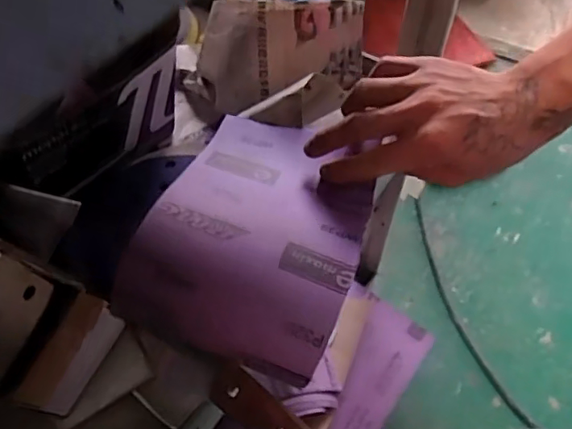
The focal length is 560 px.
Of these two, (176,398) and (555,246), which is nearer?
(176,398)

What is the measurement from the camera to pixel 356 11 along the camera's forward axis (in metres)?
0.489

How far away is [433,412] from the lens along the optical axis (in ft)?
2.779

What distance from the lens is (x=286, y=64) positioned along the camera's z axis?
51.5 centimetres

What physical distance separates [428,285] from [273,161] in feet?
1.978

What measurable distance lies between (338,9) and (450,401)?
0.632 m

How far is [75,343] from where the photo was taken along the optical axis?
30.5 centimetres

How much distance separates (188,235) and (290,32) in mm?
226

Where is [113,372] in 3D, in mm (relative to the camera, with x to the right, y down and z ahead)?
(-118, 109, 386)

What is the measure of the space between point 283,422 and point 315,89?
0.277m

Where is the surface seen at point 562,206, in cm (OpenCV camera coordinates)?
(53.5, -1.6, 108.2)

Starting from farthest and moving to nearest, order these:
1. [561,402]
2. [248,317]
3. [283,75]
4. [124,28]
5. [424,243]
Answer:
1. [424,243]
2. [561,402]
3. [283,75]
4. [248,317]
5. [124,28]

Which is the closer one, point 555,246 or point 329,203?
point 329,203

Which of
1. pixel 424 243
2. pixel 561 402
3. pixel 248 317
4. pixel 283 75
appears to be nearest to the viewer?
pixel 248 317

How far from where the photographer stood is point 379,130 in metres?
0.395

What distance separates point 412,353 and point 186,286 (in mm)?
489

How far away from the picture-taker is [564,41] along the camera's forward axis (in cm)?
36.8

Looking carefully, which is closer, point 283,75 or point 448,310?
point 283,75

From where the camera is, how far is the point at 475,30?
54.33 inches

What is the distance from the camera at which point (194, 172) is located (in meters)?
0.418

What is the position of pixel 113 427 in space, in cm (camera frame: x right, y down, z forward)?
(-11.7, 14.5, 38.2)

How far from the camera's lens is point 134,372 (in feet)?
1.268

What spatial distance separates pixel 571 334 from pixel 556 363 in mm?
65
